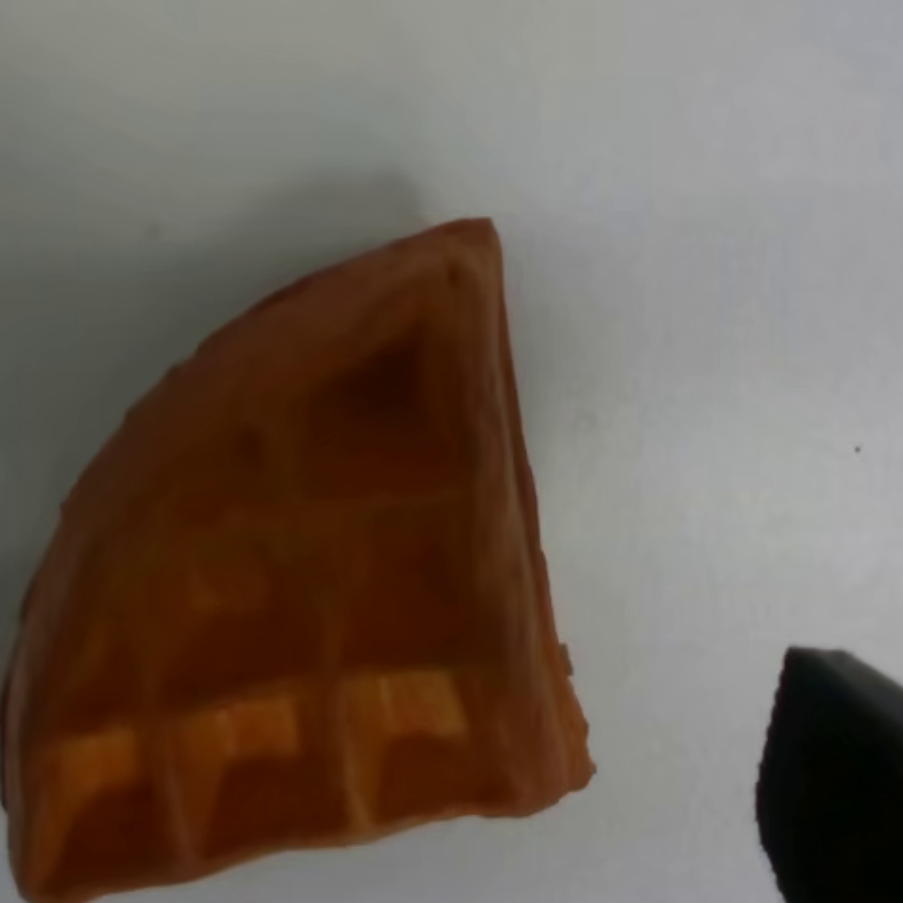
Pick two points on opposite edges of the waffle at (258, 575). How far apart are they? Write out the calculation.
Actual size: about 6.7 cm
Opposite edges: (215, 334), (308, 845)
Size in the image = sqrt((308 - 215)^2 + (845 - 334)^2) = 519 px
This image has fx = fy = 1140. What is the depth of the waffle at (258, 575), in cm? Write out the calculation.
Distance from the camera = focal length * actual size / size in the image = 1140 * 6.7 / 519 = 14.7 cm
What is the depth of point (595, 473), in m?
0.169
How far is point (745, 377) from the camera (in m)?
0.166
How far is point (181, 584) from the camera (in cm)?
14.1
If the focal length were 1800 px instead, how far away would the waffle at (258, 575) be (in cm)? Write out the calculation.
Distance from the camera = focal length * actual size / size in the image = 1800 * 6.7 / 519 = 23.2 cm
